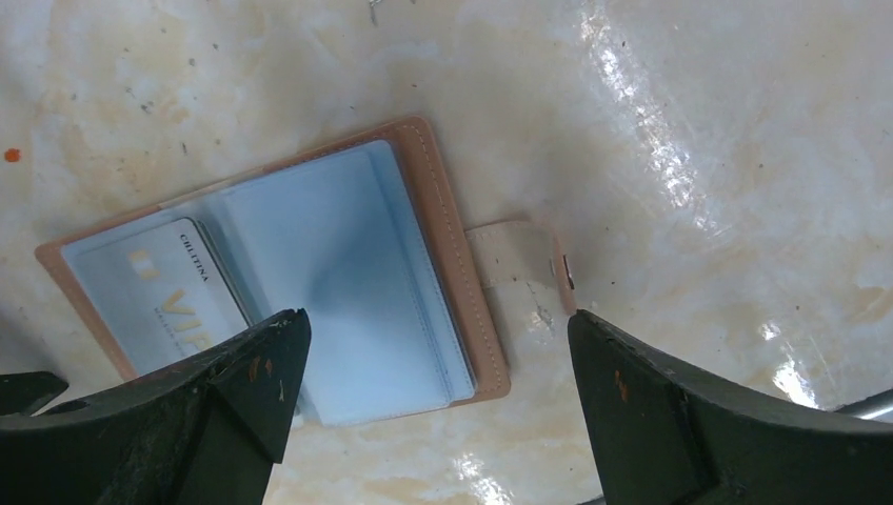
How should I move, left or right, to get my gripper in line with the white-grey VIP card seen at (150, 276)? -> Left
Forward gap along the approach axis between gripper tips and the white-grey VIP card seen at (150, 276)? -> ~0.9 inches
